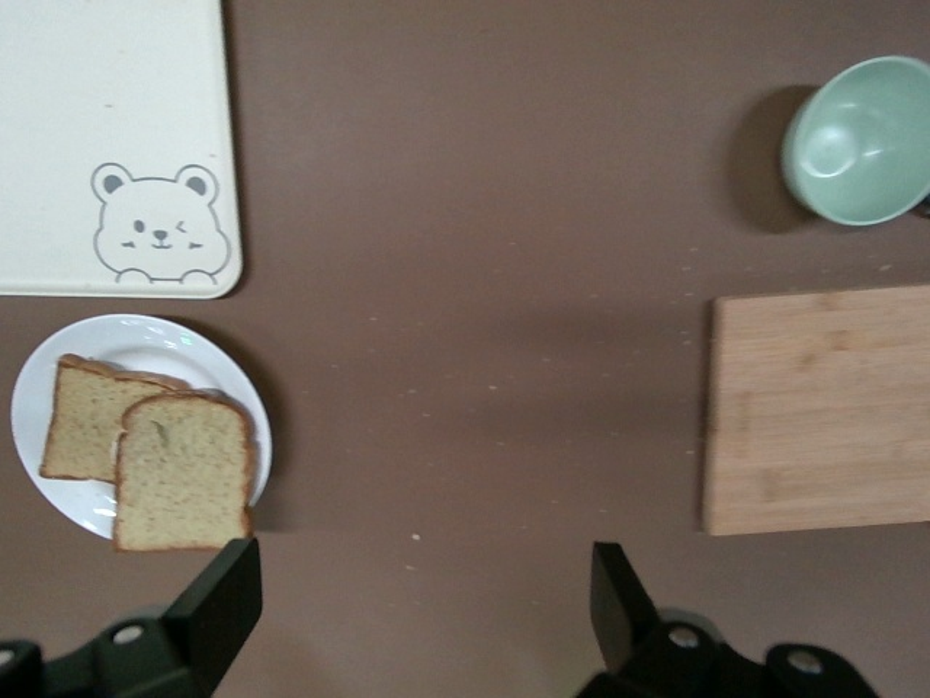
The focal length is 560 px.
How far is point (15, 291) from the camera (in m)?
0.494
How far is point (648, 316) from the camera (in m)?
0.509
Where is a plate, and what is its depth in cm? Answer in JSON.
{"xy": [80, 499], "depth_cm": 51.8}
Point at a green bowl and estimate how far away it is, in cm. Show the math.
Location: (860, 137)
Edges: (855, 64), (855, 226)
Size in the image = 226 − 64 = 162 px
Physical size ≈ 11.8 cm
Distance from the camera = focal length × physical size / size in the image = 560 × 11.8 / 162 = 40.8 cm
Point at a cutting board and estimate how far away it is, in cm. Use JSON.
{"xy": [818, 410], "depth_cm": 51.8}
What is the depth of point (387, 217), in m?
0.485
